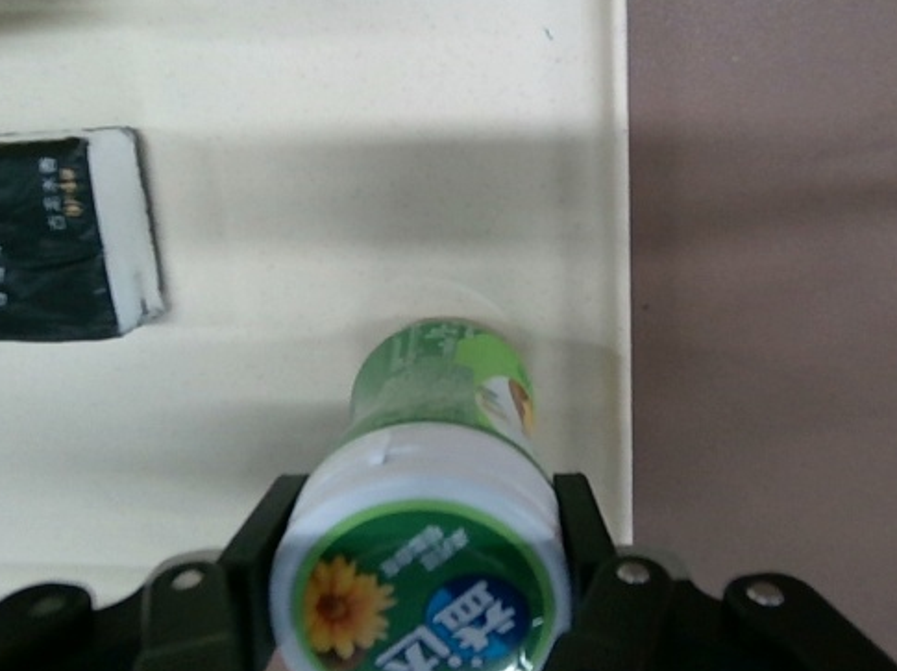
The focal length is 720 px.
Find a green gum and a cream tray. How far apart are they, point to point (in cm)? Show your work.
Green gum: pixel (431, 522), depth ≈ 11.8 cm
Cream tray: pixel (383, 34), depth ≈ 18.4 cm
Gap in the image plane ≈ 10.3 cm
Depth gap = 18.4 − 11.8 = 6.6 cm
Total distance = √(gap in the image plane² + depth gap²) = √(10.3² + 6.6²) = 12.2 cm
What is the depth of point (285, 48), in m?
0.187
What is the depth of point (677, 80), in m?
0.180
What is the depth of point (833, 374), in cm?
19.6
